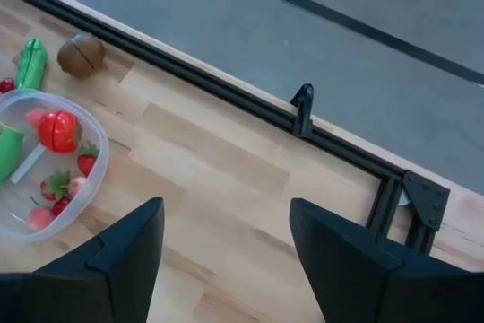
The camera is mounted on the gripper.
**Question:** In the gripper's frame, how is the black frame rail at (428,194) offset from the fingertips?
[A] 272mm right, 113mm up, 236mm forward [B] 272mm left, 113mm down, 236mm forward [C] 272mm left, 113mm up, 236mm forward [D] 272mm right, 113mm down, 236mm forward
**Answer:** [D]

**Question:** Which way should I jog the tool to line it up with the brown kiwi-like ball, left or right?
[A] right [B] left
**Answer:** [B]

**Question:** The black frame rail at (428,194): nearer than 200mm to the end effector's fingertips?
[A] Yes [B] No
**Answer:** [B]

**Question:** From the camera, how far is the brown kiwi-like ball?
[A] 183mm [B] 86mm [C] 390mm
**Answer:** [C]

